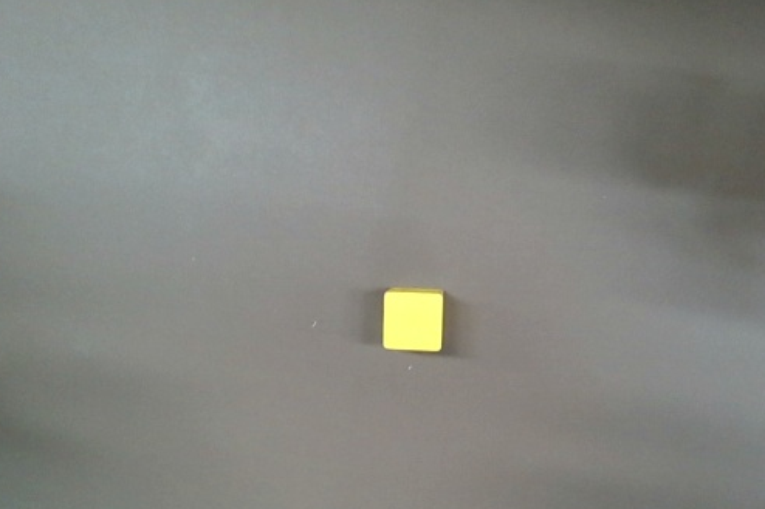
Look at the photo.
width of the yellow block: 49mm
